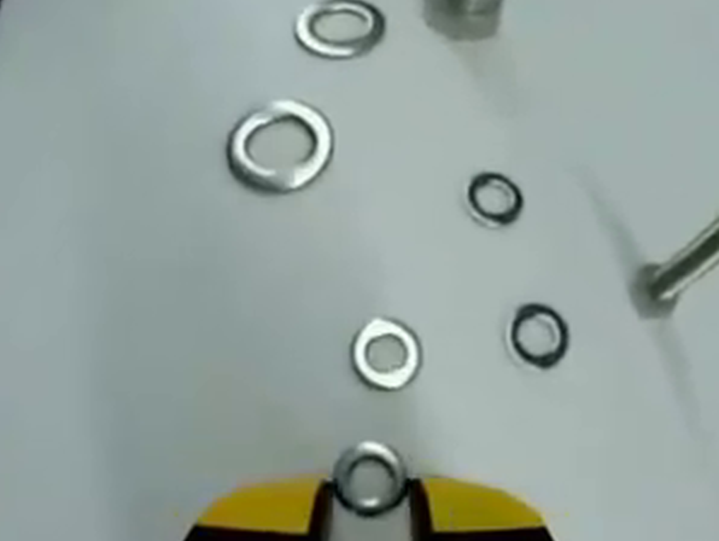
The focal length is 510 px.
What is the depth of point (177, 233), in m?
0.155
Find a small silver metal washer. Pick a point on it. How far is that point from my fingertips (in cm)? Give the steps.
Where the fingertips would meet: at (365, 490), depth ≈ 12.5 cm
Small silver metal washer: at (384, 377), depth ≈ 13.4 cm
Ahead = object depth − fingertip depth = 13.4 − 12.5 = 0.9 cm
Right of the fingertips ≈ 0.5 cm
Down from the fingertips ≈ -2.9 cm
Total distance = √(ahead² + right² + down²) = √(0.9² + 0.5² + (-2.9)²) = 3.1 cm
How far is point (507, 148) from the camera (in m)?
0.163
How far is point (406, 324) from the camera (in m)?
0.141
